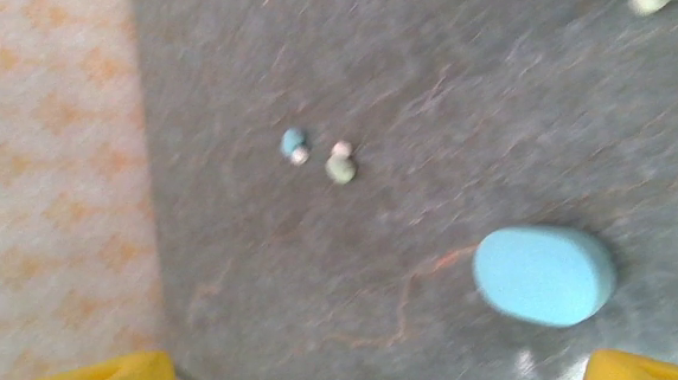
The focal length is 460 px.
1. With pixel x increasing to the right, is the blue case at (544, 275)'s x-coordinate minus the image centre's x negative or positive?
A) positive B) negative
A
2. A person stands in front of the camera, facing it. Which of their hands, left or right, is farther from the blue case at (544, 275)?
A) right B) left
A
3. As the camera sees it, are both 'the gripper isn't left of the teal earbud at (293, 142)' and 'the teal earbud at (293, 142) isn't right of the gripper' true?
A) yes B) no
A
